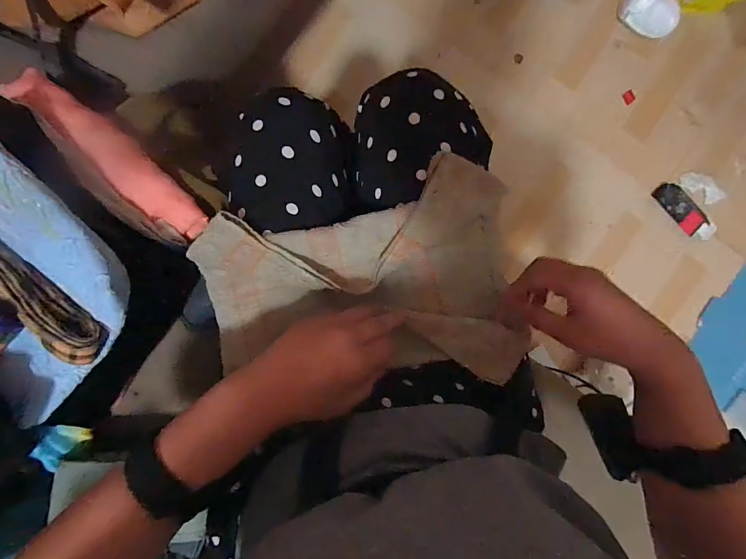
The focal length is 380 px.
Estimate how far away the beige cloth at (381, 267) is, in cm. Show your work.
Opposite edges: (186, 254), (503, 254)
Actual size ≈ 29.5 cm
Size in the image = 503 - 186 = 317 px
Distance from the camera = focal length × actual size / size in the image = 380 × 29.5 / 317 = 35.4 cm
